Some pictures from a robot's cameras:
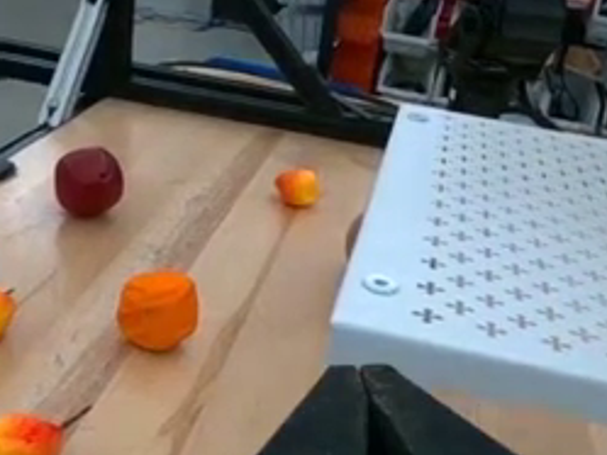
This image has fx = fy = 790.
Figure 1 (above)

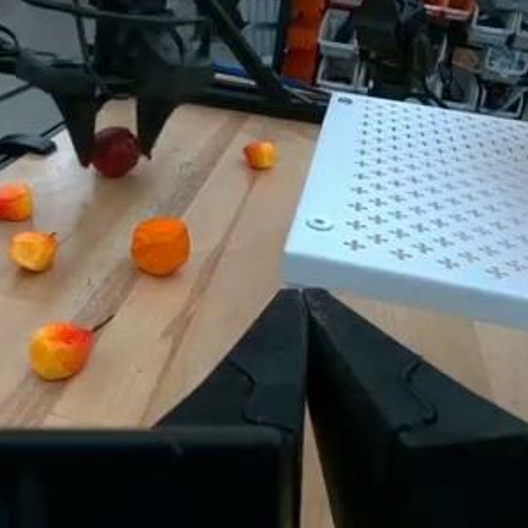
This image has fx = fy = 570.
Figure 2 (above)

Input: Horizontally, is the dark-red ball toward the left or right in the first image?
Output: Left.
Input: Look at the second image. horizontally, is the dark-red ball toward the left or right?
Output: Left.
